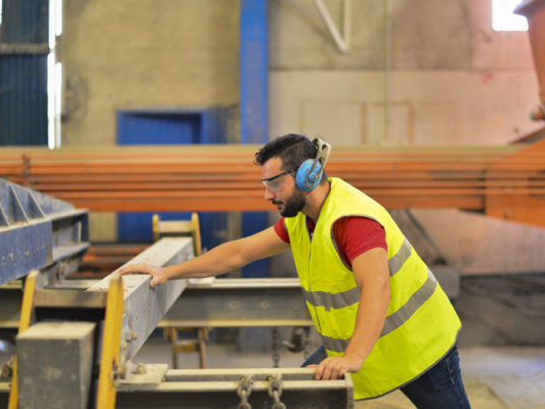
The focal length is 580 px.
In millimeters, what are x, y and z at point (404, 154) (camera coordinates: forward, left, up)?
(4525, -1036, 395)

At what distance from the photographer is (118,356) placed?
147cm

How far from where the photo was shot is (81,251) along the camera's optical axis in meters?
3.33

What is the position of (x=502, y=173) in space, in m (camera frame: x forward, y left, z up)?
(4.35, -1.74, 0.23)

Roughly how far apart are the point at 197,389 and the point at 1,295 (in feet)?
6.28

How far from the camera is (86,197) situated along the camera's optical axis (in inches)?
172

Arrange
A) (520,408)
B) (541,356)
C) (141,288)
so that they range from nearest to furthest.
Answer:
(141,288) → (520,408) → (541,356)

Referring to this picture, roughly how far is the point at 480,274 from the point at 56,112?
16.3ft

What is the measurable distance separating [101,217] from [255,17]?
271cm

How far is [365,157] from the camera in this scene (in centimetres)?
452

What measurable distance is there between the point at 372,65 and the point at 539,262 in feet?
9.43

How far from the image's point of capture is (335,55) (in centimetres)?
634

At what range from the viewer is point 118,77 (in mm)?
6361

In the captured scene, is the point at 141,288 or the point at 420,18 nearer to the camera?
the point at 141,288

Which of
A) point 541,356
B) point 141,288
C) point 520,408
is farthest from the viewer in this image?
point 541,356

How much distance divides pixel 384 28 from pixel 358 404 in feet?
13.4

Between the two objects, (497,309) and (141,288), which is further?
(497,309)

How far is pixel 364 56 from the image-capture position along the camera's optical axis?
6350 millimetres

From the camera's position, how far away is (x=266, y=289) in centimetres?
307

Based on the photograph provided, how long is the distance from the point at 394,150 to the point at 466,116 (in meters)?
2.22

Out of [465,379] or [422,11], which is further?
[422,11]

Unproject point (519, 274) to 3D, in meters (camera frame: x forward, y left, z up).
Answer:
(6.33, -2.73, -0.77)

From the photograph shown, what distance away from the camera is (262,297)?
308 centimetres
